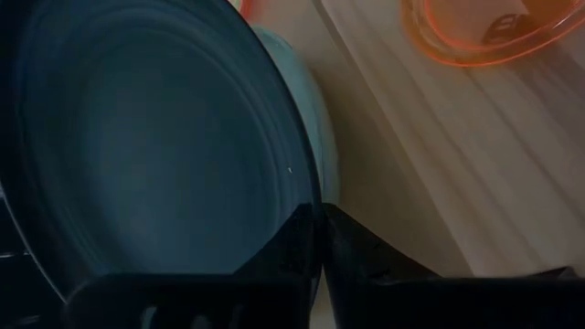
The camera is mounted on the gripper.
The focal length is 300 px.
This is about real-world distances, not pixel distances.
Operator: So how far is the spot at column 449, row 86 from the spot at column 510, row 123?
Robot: It's about 5.7 centimetres.
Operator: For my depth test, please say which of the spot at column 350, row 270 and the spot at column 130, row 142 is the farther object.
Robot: That's the spot at column 130, row 142.
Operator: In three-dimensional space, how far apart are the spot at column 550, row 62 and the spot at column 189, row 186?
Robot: Just about 24.6 centimetres.
